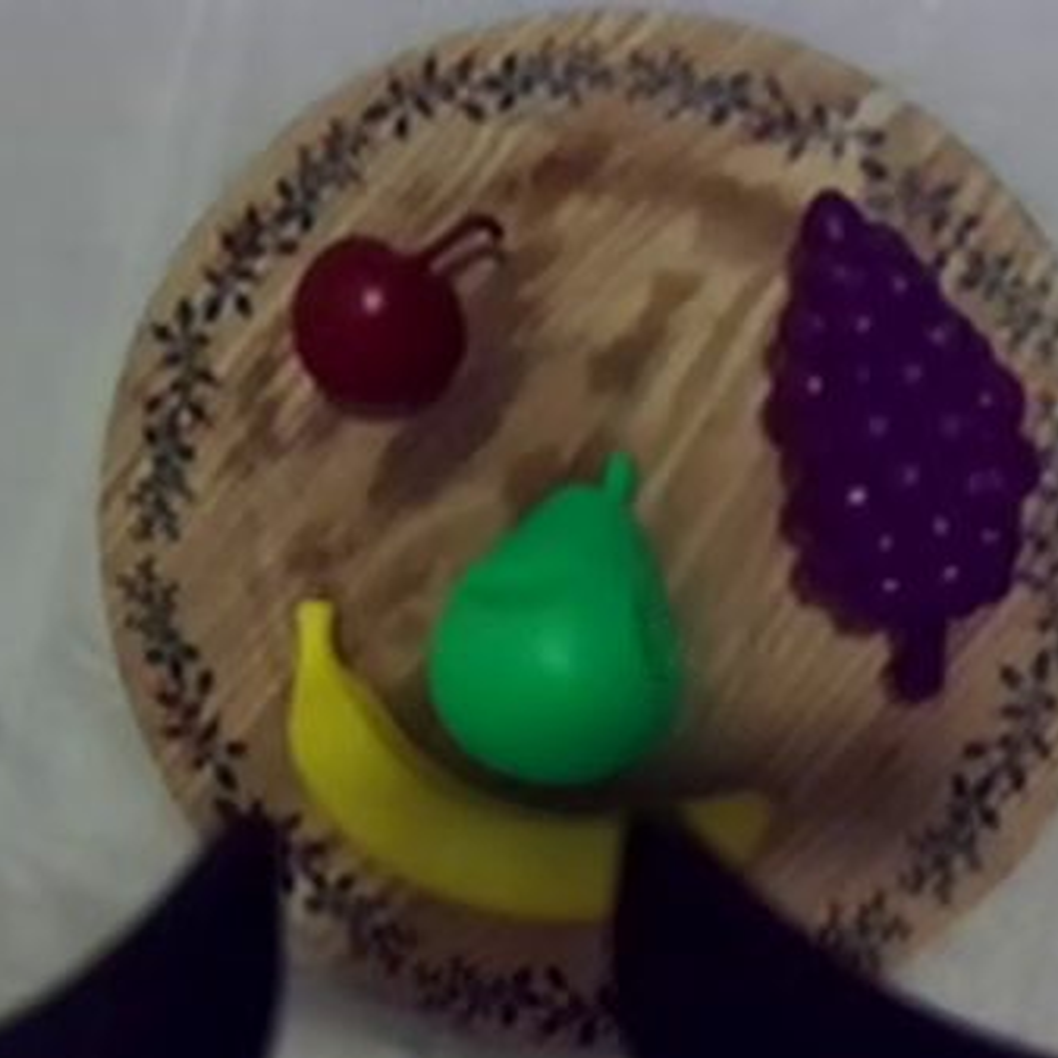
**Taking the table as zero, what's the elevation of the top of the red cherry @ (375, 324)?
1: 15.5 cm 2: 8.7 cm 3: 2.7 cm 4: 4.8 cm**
4

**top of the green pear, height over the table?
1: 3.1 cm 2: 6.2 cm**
2

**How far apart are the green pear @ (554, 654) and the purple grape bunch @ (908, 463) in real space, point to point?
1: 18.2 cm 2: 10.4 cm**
2

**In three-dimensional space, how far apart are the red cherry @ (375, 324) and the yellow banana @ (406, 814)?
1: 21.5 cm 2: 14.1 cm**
2

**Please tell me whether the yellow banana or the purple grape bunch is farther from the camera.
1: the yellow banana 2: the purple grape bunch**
1

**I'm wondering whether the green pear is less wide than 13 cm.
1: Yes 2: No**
1

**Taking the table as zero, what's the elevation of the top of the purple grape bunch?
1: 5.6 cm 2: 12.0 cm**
1

